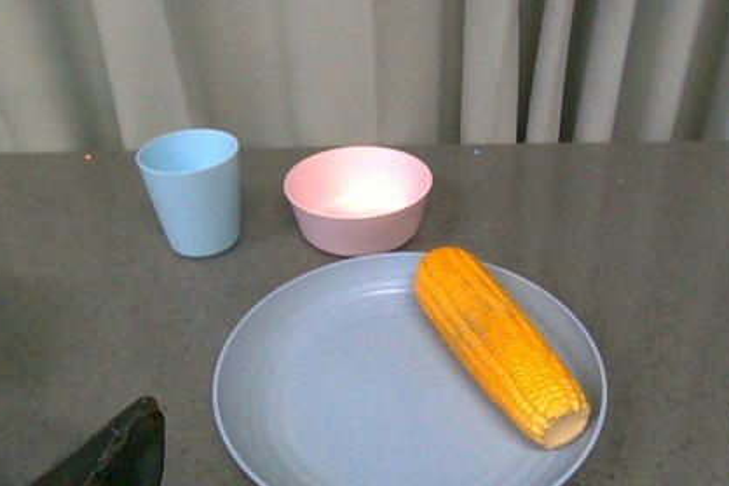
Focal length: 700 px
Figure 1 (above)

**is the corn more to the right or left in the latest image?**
right

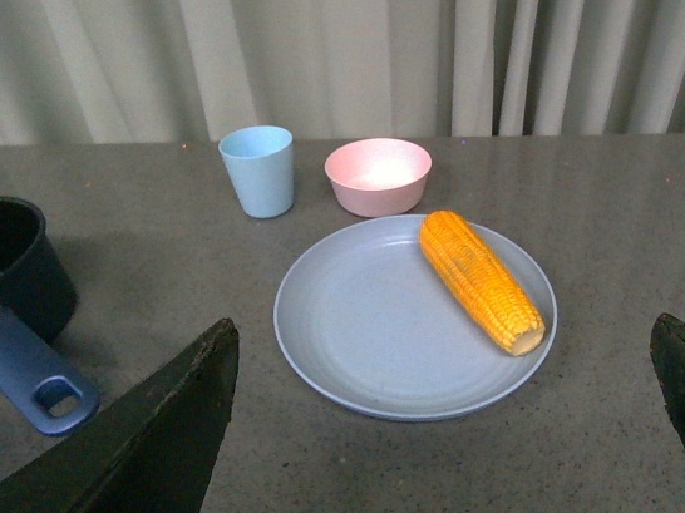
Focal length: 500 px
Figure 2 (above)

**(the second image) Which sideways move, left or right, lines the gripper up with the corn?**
right

